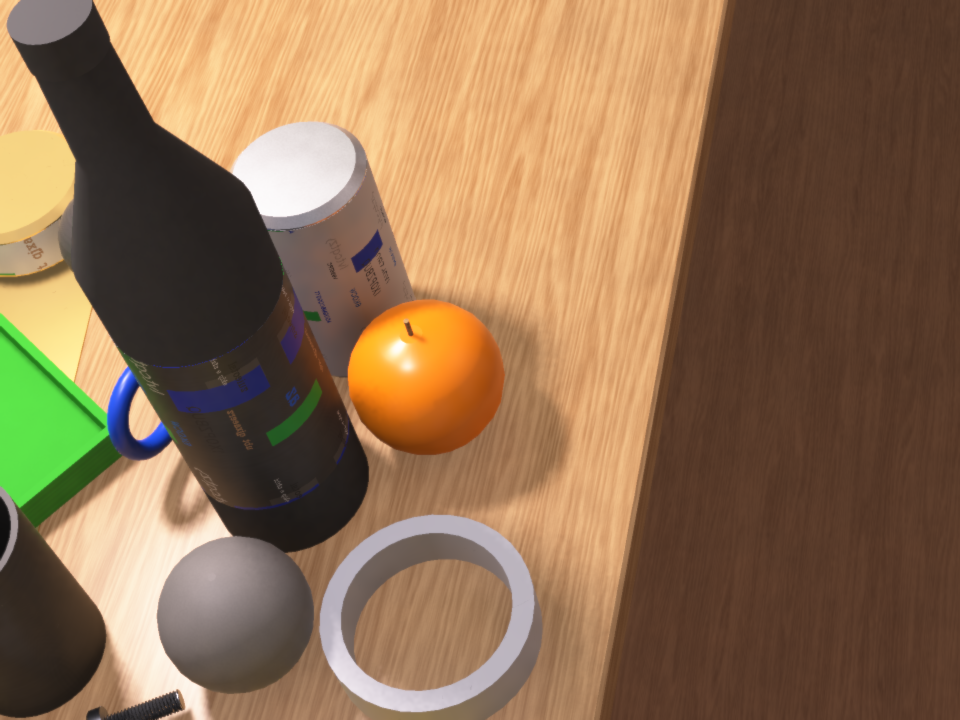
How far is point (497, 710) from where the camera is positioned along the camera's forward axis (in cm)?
69.1

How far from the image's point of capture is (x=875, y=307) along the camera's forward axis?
5.643 feet

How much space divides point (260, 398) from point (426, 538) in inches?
4.29

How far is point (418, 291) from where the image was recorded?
2.750ft

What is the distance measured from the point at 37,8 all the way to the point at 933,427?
4.091ft

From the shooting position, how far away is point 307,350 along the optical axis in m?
0.686

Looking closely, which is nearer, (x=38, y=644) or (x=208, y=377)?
(x=208, y=377)

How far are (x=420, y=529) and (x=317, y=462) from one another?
5.5 centimetres

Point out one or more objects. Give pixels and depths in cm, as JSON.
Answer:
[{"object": "ball", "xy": [235, 615], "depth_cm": 67.1}, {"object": "can", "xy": [327, 230], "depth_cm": 72.4}]

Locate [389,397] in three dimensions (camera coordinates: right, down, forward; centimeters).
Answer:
(-4.1, 1.7, 73.0)

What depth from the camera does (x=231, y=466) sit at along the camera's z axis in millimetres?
698

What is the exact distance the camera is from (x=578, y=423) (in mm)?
772

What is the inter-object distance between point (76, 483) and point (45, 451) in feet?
0.105

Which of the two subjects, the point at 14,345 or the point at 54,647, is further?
the point at 14,345

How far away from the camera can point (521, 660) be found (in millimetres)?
684

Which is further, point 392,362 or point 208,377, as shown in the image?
point 392,362

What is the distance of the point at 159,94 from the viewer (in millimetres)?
966

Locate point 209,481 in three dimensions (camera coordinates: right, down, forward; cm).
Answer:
(-12.0, 5.4, 71.8)
